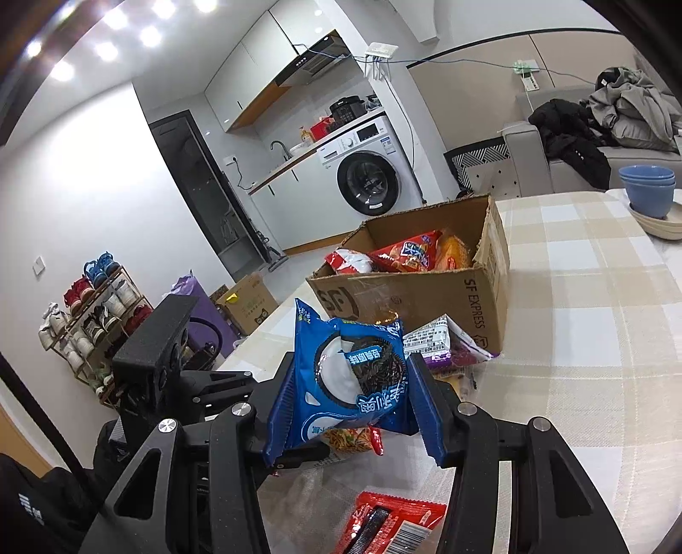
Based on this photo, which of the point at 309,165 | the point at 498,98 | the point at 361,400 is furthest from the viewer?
the point at 309,165

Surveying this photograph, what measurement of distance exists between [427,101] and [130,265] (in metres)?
2.662

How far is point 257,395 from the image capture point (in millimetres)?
83

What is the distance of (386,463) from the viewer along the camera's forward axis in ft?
0.642

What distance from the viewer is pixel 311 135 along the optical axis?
7.679ft

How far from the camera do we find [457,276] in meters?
0.197

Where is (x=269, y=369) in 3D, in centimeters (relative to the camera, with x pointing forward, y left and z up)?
(40.7, 13.9, -12.3)

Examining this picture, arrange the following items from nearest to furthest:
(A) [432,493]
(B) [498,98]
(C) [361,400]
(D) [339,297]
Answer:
1. (C) [361,400]
2. (A) [432,493]
3. (D) [339,297]
4. (B) [498,98]

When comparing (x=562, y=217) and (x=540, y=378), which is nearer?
(x=540, y=378)

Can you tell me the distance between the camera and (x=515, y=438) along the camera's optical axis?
2.44 inches

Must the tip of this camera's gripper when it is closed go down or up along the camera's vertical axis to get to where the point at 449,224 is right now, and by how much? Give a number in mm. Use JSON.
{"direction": "up", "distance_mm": 133}

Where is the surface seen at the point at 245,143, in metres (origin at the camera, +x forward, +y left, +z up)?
(2.756, 1.383, 1.955)

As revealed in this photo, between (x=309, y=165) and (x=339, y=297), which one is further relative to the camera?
(x=309, y=165)

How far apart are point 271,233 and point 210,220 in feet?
2.660

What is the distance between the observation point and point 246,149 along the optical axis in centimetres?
277.2

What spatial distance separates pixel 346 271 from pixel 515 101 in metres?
2.127

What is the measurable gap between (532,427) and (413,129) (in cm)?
188.7

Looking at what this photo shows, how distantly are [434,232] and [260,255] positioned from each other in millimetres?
3214

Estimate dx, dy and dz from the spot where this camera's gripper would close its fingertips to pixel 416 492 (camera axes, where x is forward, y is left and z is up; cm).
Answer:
(3.1, -5.0, -12.1)

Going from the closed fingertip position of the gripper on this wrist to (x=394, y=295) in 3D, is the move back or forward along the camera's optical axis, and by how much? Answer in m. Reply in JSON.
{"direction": "forward", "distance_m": 0.119}

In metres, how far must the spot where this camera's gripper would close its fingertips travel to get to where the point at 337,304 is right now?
0.184

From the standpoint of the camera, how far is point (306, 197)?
7.902ft

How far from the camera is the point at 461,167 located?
6.207 feet

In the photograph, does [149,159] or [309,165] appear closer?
[149,159]

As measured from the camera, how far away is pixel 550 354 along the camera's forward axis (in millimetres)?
197

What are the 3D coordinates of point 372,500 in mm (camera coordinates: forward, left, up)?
(153, -15, -156)

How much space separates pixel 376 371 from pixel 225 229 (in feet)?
11.159
